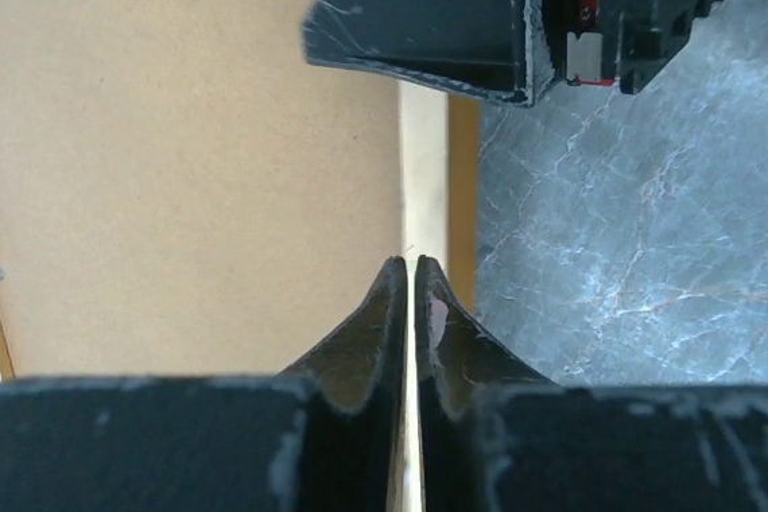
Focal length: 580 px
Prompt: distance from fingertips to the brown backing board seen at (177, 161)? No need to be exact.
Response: About 20 cm

